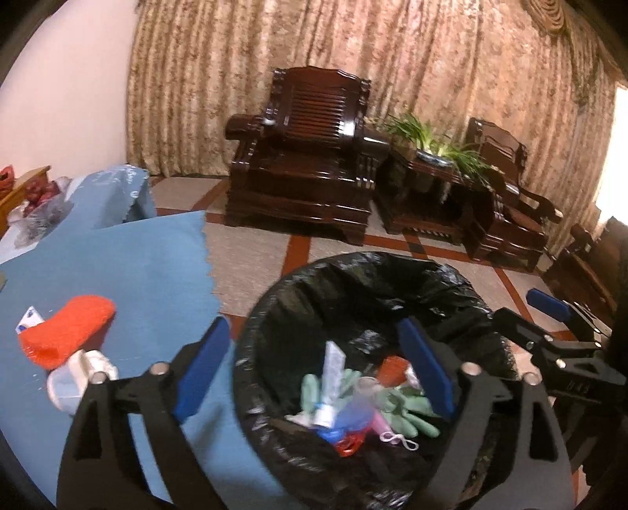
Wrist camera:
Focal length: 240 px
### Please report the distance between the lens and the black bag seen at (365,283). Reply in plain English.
Measured from the camera, the black bag seen at (365,283) is 35.0cm away.

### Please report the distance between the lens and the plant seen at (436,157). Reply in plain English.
Measured from the camera, the plant seen at (436,157) is 128.3cm away.

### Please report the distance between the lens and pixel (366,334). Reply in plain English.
Measured from the camera, pixel (366,334) is 39.5cm away.

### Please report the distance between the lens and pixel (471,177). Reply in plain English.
Measured from the camera, pixel (471,177) is 131.8cm away.

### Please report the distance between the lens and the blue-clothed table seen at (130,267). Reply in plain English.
Measured from the camera, the blue-clothed table seen at (130,267) is 30.1cm away.

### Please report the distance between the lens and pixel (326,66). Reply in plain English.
Measured from the camera, pixel (326,66) is 138.9cm away.

